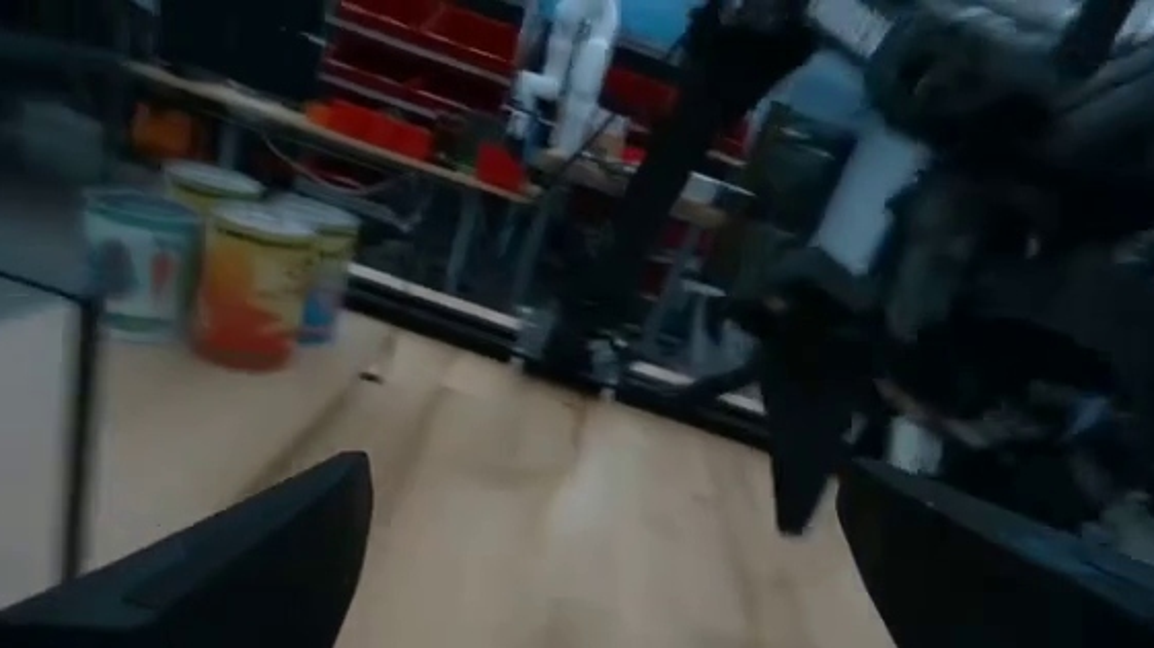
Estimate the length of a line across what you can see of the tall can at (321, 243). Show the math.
Real span ≈ 10.0 cm
Endpoints: (313, 199), (337, 323)
Apparent span = sqrt((337 - 313)^2 + (323 - 199)^2) = 126 px
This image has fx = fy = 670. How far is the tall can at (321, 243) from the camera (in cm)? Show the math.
Distance = focal length * real span / apparent span = 670 * 10.0 / 126 = 53.2 cm
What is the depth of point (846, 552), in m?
0.612
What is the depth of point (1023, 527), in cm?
7.8
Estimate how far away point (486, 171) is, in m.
2.974
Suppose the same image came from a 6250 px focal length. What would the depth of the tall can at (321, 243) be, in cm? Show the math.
Distance = focal length * real span / apparent span = 6250 * 10.0 / 126 = 496.0 cm
